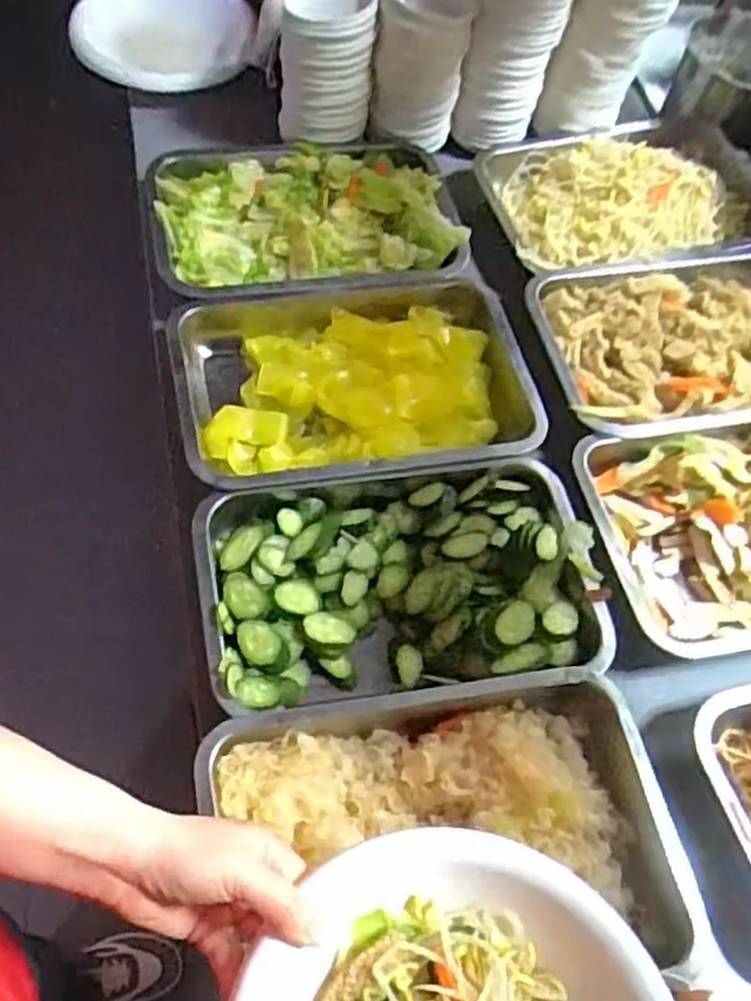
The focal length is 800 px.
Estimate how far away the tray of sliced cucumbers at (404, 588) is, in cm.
62.6
